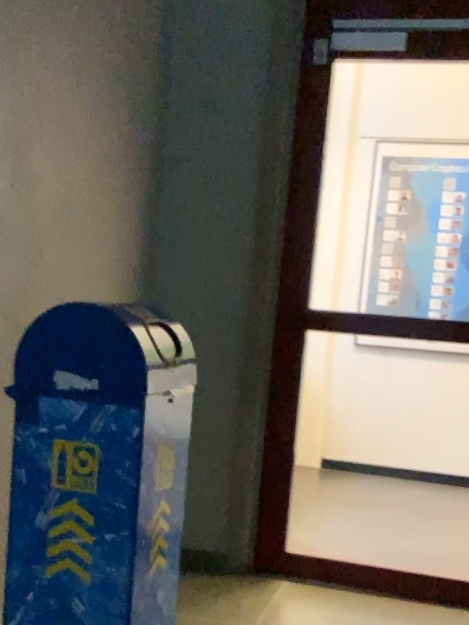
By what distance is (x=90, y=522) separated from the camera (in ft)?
8.47

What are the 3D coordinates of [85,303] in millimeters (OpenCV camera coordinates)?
(-498, -32, 3474)

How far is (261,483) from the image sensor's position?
4.20m

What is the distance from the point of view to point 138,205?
13.3ft

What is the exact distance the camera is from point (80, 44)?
3.38 meters

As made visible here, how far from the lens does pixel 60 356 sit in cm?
260

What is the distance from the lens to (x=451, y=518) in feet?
13.8

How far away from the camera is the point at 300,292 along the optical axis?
4.21 m

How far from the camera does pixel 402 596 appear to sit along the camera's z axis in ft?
13.1

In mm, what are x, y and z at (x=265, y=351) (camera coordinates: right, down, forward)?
(123, 157, 4167)

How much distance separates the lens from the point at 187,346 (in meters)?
2.88

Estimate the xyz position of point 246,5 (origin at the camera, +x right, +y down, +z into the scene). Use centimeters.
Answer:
(4, -119, 419)
